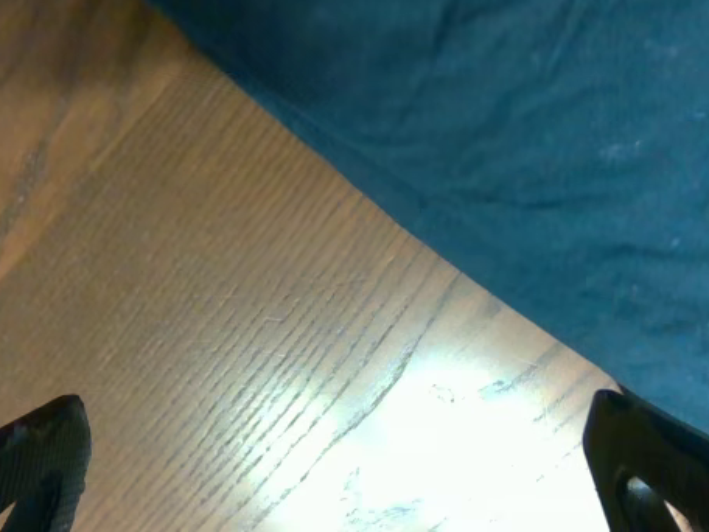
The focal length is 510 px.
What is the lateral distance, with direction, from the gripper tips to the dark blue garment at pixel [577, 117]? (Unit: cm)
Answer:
Right by 10.1 cm.
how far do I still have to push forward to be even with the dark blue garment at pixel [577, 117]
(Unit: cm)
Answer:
About 14.3 cm.
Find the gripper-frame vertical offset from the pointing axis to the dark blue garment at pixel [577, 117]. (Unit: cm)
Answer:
Up by 3.4 cm.
